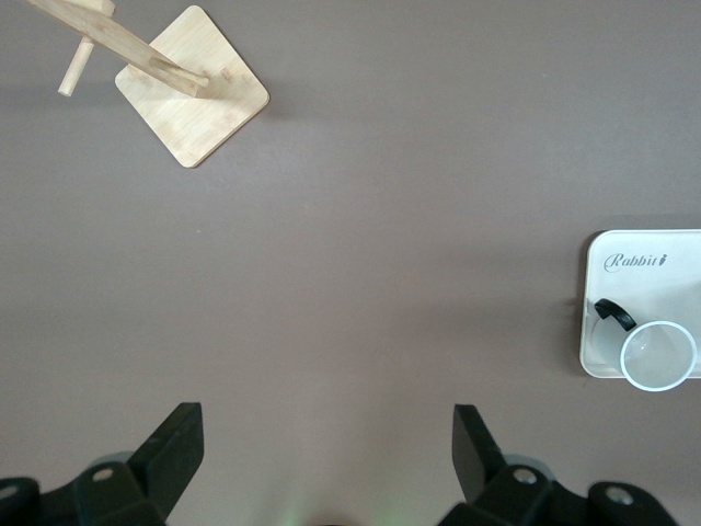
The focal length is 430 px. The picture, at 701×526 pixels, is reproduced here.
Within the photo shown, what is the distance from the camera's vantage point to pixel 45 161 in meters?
0.619

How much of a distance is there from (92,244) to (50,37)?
0.963 ft

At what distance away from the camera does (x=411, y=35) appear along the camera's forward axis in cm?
57.4

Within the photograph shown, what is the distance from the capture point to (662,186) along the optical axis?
1.942 feet

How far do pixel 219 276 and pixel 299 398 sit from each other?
0.737ft

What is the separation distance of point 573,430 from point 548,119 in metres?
0.467

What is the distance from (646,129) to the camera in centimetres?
58.1

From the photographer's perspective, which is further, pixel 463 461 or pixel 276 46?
pixel 276 46

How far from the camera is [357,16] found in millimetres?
573

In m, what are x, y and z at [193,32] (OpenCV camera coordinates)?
(-0.220, -0.322, 0.576)

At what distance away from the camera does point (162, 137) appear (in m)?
0.600

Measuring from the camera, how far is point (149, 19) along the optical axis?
584 mm

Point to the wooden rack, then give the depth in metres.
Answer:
[192,98], 0.590 metres

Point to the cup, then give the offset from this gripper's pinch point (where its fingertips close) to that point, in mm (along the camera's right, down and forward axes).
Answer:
(658, 354), offset (435, 59, 421)

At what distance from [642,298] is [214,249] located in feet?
2.076

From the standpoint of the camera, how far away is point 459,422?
0.139 meters

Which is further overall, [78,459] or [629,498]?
[78,459]

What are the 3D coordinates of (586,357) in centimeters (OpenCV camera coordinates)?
(34.4, 13.3, 62.4)

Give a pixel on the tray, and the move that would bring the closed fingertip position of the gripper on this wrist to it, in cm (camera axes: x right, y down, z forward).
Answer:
(615, 248), offset (38.4, -9.0, 43.8)

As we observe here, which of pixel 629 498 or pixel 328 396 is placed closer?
pixel 629 498
